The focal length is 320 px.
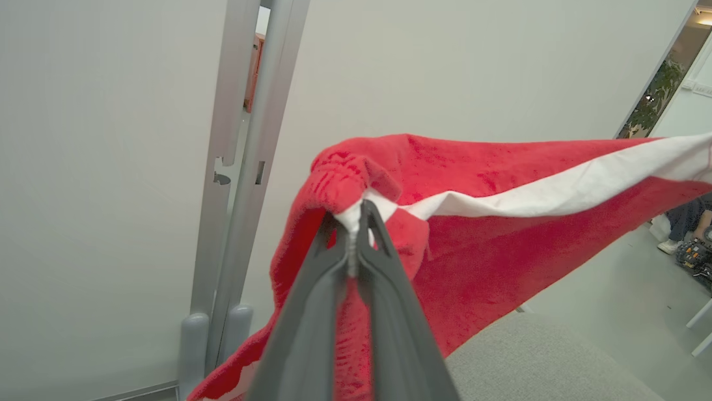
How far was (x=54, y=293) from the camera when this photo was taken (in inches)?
13.47

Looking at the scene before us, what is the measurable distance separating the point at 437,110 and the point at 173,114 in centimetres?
38.0

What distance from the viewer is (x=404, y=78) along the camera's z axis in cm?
45.0

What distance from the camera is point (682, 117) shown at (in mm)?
2621

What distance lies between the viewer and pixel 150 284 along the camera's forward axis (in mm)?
401

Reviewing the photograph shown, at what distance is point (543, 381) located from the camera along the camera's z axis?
45.4cm

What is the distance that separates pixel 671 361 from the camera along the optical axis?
134.6cm

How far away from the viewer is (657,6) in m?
0.676

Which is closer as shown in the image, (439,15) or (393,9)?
(393,9)

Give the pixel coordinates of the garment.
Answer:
(497, 229)

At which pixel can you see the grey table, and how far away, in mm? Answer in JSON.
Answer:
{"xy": [542, 373], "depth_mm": 470}

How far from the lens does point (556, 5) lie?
0.530 m

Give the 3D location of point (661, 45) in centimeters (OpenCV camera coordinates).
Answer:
(75.9, -38.4, 77.0)

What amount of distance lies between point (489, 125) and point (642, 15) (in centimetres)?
45.3

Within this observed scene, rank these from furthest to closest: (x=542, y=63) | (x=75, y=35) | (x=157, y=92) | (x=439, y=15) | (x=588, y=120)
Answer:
(x=588, y=120) → (x=542, y=63) → (x=439, y=15) → (x=157, y=92) → (x=75, y=35)

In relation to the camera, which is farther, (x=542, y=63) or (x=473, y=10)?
(x=542, y=63)

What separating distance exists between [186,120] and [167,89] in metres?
0.036

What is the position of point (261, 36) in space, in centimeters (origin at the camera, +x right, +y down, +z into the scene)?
(-10.2, -17.9, 33.1)

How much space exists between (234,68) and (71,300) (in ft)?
1.117

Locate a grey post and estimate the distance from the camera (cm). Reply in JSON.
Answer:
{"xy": [244, 165], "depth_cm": 39.3}
